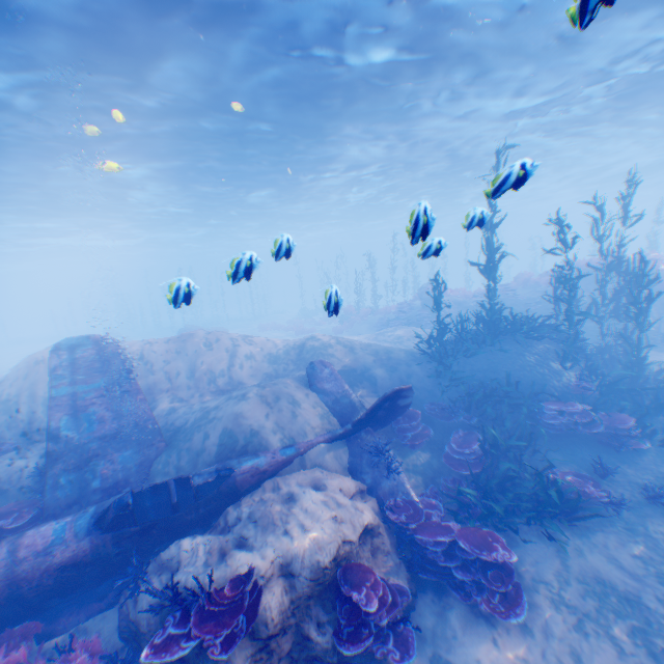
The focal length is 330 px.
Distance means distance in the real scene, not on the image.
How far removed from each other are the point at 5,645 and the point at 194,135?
1903 centimetres

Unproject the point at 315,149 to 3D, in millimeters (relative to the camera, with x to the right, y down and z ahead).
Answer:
(-991, -11217, 20453)

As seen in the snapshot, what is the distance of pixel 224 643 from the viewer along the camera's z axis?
4258 millimetres

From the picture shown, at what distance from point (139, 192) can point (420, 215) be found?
2813 centimetres

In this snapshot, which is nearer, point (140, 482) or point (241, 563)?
point (241, 563)

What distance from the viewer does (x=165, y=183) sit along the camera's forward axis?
23.7 meters

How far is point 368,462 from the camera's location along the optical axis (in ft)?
27.4

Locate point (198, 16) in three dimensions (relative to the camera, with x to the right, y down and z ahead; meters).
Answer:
(-3.82, -9.05, 9.52)

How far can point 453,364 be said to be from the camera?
11.9 m

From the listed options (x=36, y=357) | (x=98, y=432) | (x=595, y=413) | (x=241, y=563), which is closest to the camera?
(x=241, y=563)

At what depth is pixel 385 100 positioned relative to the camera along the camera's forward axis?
1533cm

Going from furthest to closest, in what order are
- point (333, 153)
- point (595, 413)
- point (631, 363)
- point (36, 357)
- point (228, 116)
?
point (333, 153), point (228, 116), point (36, 357), point (631, 363), point (595, 413)

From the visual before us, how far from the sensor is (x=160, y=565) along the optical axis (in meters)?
6.03

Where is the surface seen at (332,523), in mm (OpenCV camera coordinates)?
(10, 3507, 6082)

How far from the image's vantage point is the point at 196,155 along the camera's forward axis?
762 inches

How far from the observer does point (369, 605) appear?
501cm

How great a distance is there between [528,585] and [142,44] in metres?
17.4

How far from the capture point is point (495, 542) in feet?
20.8

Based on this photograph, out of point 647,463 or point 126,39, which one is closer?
point 647,463

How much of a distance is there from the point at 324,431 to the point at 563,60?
57.7 feet

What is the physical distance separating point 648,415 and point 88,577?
579 inches

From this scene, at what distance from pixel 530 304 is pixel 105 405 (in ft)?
71.7

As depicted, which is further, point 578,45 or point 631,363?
point 578,45
